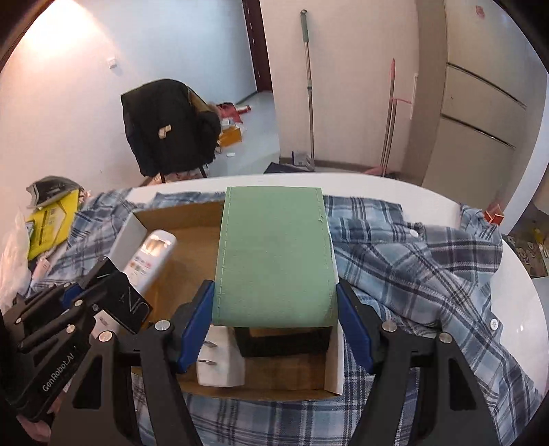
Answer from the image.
**For point 334,232 and the adapter at 220,364, how much farther from the camera is the first? Tell me briefly.**
Looks like 0.113 m.

**What's the depth of the blue plaid shirt at 429,268 in this frame? Tell me briefly.**
Roughly 0.161 m.

**What distance is there between the green-topped box at 275,254 and the blue plaid shirt at 429,268? Tell me briefly.**
Around 0.157 m.

**Point 423,216 — depth? Answer in a sentence.**
It's 0.232 m away.

